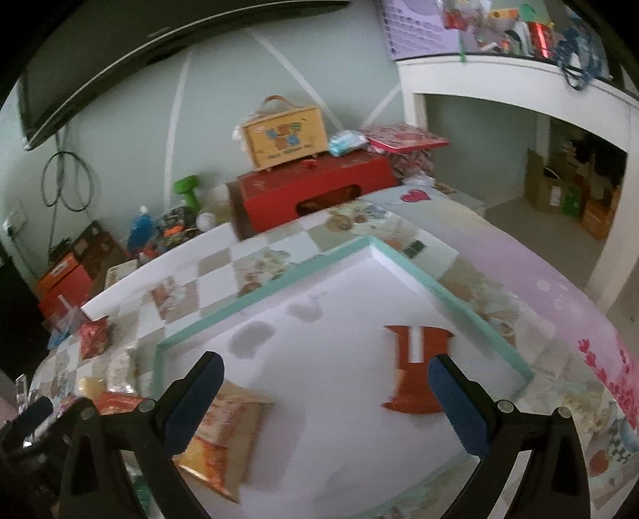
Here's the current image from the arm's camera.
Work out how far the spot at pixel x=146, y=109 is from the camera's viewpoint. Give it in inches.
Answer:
Approximately 15.9 inches
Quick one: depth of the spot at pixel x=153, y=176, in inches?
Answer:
Approximately 20.8 inches
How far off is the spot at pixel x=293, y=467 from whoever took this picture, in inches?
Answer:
Approximately 5.8 inches
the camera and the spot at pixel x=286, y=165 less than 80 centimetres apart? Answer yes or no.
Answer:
Yes
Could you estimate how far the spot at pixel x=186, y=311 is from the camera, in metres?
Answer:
Approximately 0.304 metres
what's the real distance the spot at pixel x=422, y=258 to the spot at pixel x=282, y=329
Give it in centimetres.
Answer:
Approximately 17.4 centimetres
